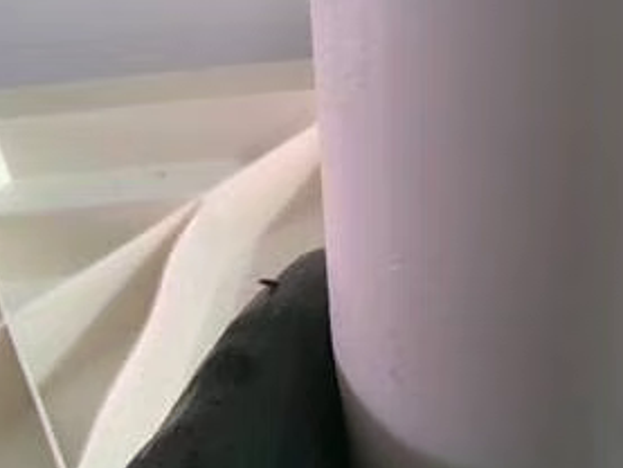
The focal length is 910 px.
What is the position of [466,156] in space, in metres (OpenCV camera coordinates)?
(0.009, -0.005, 0.054)

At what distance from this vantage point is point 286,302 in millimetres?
77

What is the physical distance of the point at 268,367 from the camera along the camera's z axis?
0.069m

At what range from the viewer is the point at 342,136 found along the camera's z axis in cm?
6.1

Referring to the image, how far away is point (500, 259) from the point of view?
0.055 metres

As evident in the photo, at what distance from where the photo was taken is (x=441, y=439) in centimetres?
6.1

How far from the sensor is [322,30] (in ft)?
0.199

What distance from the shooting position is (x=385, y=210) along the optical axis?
5.9 cm

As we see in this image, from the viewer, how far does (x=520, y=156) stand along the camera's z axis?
53 mm

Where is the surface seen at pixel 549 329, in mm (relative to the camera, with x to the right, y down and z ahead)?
(15, 6, 55)

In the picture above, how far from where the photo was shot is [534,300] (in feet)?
0.180

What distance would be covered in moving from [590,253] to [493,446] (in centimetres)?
1.5

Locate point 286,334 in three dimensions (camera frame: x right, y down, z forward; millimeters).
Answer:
(-2, 8, 73)
